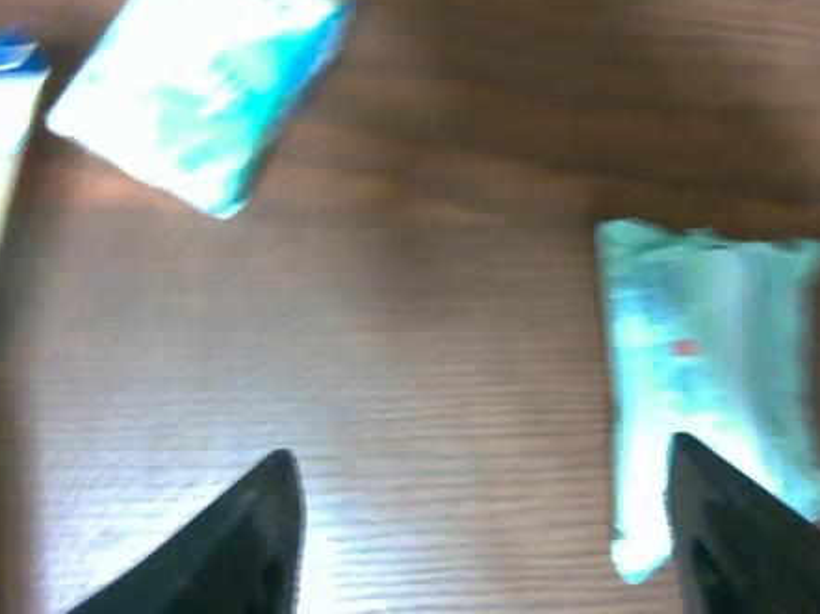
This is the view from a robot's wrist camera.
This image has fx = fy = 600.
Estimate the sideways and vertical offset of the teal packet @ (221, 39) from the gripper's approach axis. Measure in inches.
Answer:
Left: 2.8 inches, up: 2.4 inches.
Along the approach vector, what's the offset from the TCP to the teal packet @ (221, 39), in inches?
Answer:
Around 4.2 inches.
